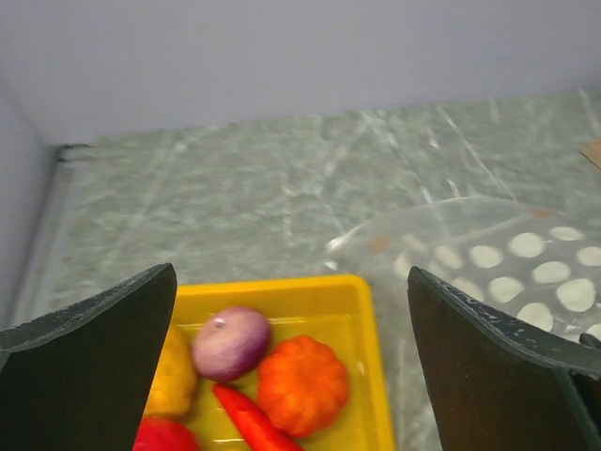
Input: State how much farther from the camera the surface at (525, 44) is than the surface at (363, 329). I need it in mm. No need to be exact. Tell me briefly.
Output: 207 millimeters.
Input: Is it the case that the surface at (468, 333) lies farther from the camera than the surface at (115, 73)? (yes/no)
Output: no
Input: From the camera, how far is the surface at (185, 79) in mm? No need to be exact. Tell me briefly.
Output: About 561 millimeters from the camera.
